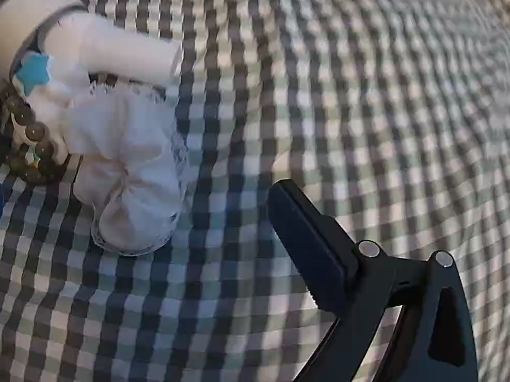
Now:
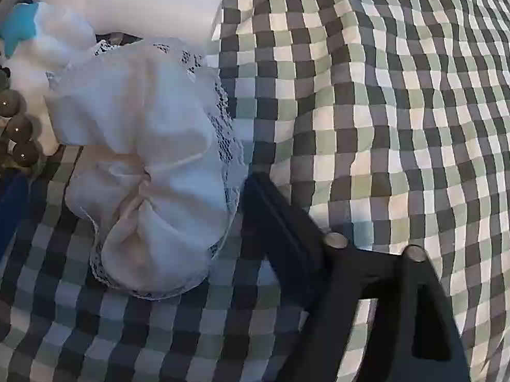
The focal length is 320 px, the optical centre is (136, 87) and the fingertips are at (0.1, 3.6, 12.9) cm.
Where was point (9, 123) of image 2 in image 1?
[37, 146]
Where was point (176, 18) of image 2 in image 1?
[146, 62]
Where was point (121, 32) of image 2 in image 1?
[106, 71]
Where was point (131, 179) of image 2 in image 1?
[116, 175]
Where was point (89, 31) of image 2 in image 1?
[84, 74]
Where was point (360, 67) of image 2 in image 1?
[283, 92]
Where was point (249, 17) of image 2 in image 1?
[202, 56]
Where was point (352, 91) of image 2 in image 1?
[274, 111]
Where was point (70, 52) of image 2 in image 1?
[73, 90]
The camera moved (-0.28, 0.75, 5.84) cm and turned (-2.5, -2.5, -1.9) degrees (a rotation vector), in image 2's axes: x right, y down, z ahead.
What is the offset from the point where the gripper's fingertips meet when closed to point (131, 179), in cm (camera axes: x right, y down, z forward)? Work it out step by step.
Same point in image 1: (116, 175)
Lens distortion: too large to triangulate
Estimated depth ≈ 9.8 cm
Right of the camera = (x - centre x) · depth / focal length = (131 - 136) · 9.8 / 320 = -0.2 cm
Down from the camera = (y - centre y) · depth / focal length = (179 - 87) · 9.8 / 320 = 2.8 cm
From the fingertips = (right, down, depth) - fingertips = (-0.2, 2.8, 9.8) - (0.1, 3.6, 12.9) = (-0.3, -0.8, -3.1) cm
Between the fingers? maybe
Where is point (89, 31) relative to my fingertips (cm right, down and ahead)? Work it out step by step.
Same point in image 1: (84, 74)
Lens distortion: small
With the camera's turn undone = (84, 74) rotated by (2.5, 2.5, 1.9) degrees = (99, 59)
Shift in y = 59 - 31 = 28 px
Pixels from centre = 59 - 87 = -28 px
Depth = (focal length · move down - pixels from centre · move ahead) / shift = (320 · 0.75 - (-28) · 5.84) / 28 = (240 - (-163.52)) / 28 = 403.52 / 28 = 14.4 cm
Right of the camera = (x - centre x) · depth / focal length = (89 - 136) · 14.4 / 320 = -2.1 cm
Down from the camera = (y - centre y) · depth / focal length = (31 - 87) · 14.4 / 320 = -2.5 cm
From the fingertips = (right, down, depth) - fingertips = (-2.1, -2.5, 14.4) - (0.1, 3.6, 12.9) = (-2.2, -6.1, 1.5) cm
Between the fingers? no
